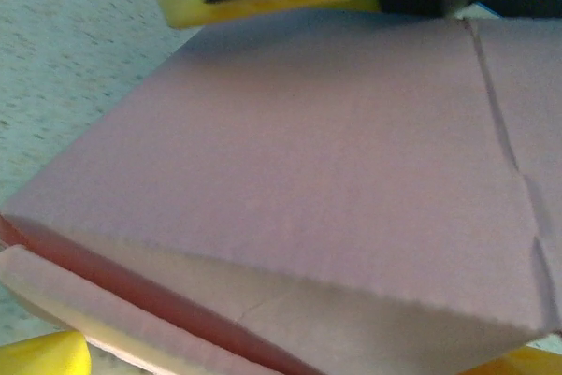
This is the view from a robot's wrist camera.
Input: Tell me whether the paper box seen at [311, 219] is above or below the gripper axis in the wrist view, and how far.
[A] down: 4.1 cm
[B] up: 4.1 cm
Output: B
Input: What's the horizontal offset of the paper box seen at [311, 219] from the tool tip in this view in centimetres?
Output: right: 0.8 cm
